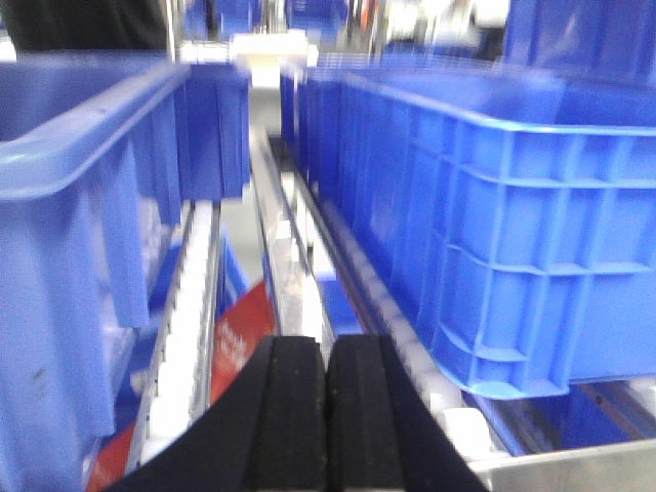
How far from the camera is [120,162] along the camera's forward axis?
298 millimetres

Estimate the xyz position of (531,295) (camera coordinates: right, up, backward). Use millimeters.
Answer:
(124, -42, -293)

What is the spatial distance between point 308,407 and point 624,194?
253 millimetres

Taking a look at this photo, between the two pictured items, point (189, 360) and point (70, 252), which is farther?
point (189, 360)

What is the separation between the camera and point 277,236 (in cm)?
55.3

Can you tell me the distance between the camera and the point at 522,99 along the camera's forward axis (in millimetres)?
704

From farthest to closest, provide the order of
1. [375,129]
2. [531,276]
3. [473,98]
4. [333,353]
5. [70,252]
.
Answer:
[473,98] → [375,129] → [531,276] → [70,252] → [333,353]

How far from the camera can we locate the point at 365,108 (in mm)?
486

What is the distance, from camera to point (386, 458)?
7.3 cm

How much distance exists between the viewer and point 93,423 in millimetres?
251

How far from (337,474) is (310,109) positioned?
64.2 cm

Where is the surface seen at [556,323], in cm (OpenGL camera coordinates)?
(14.1, -5.9, -30.0)

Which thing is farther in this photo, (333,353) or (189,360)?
(189,360)

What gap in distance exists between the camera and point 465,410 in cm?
31.1

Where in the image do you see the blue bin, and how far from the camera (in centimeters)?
(492,227), 28.0 centimeters

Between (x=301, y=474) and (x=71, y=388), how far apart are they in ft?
0.62

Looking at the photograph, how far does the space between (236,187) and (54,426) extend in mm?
483

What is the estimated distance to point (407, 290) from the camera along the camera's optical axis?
0.40m
